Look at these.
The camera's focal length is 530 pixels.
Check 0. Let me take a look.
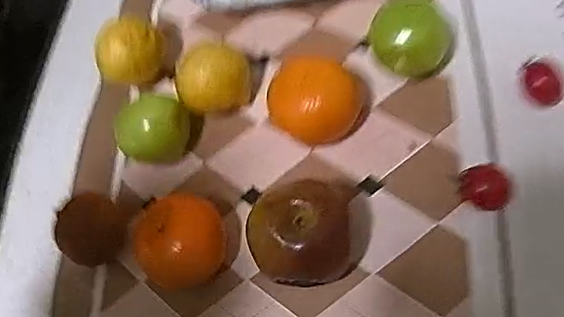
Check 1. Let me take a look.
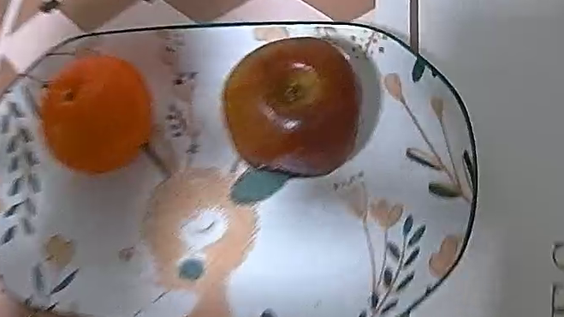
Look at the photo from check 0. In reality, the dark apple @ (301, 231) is 6cm wide.
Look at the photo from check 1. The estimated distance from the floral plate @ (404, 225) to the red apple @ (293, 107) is 8cm.
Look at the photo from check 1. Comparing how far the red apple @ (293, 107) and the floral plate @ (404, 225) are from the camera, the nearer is the red apple.
